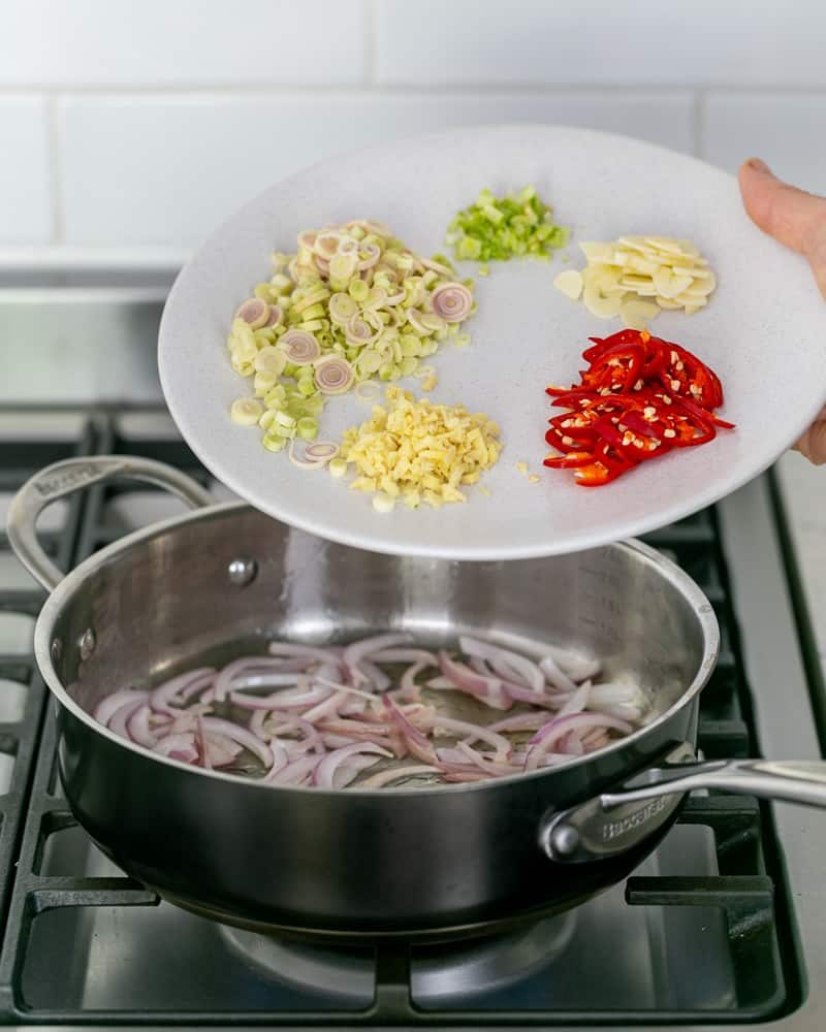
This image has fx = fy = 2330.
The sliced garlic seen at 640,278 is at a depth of 894 millimeters.
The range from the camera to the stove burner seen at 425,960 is 781 millimeters.
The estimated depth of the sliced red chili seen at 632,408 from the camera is 838 millimeters.
